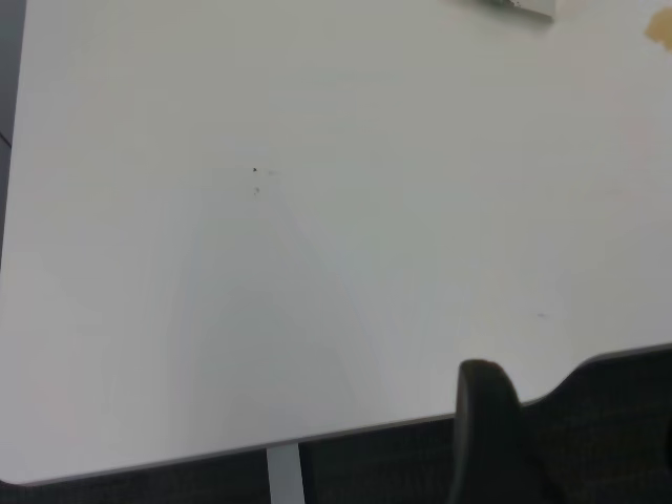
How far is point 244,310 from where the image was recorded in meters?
0.499

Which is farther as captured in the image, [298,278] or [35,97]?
[35,97]

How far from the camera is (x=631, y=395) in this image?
1265mm

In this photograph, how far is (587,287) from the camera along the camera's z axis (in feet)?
1.611

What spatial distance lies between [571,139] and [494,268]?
0.464ft

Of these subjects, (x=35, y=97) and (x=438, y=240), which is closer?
(x=438, y=240)

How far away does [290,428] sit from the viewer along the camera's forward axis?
0.458 metres

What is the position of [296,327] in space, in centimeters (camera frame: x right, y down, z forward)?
(-3.6, 5.2, 49.0)

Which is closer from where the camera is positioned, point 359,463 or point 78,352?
point 78,352

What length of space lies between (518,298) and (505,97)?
19.3 centimetres

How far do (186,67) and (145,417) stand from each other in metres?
0.326

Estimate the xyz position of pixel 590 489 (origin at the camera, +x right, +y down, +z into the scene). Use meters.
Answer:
(0.458, 0.427, 1.203)

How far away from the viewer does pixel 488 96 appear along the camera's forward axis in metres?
0.574

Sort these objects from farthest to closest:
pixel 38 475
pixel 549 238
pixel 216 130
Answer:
pixel 216 130 → pixel 549 238 → pixel 38 475

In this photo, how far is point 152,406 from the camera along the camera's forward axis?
470 millimetres

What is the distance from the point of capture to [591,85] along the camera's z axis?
572mm

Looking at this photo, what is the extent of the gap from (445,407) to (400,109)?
10.47 inches

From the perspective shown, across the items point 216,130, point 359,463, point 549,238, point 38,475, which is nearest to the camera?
point 38,475

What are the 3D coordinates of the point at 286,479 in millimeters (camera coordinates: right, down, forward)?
(-102, 393, 1156)

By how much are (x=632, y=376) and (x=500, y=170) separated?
2.994 feet

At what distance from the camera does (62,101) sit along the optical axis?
598 millimetres

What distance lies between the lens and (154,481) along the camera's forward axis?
125.1 centimetres

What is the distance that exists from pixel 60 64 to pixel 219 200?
226 millimetres
